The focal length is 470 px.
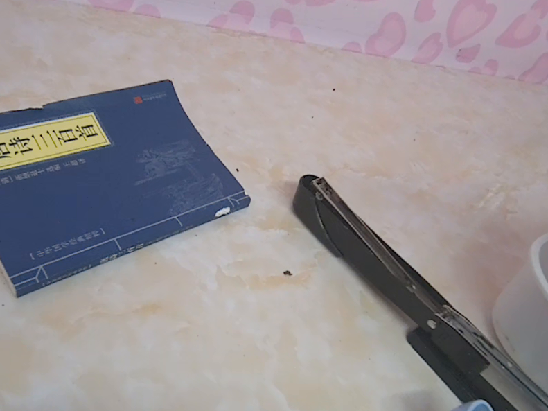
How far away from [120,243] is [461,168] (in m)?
0.387

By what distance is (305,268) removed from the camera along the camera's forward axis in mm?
353

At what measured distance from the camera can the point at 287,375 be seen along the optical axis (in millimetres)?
284

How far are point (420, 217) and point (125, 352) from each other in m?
0.297

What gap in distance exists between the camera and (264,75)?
53.3 cm

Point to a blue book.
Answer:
[86, 186]

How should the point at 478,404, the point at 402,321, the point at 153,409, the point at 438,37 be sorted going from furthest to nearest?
the point at 438,37 > the point at 402,321 > the point at 478,404 > the point at 153,409

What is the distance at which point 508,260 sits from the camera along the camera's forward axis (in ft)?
1.462

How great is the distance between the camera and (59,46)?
0.445 meters

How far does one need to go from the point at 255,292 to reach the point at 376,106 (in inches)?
12.74

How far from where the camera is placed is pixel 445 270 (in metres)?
0.406

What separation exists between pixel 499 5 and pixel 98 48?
56.3cm

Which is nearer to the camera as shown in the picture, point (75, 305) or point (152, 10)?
point (75, 305)

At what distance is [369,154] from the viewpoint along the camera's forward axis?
491mm

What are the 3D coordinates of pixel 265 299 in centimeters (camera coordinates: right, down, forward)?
(-0.7, 6.2, 32.1)

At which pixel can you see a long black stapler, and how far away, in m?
[416,302], 0.333 m

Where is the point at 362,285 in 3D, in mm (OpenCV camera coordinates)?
(67, 59, 361)

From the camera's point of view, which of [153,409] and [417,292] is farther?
[417,292]

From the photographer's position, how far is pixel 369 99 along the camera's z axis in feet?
1.881
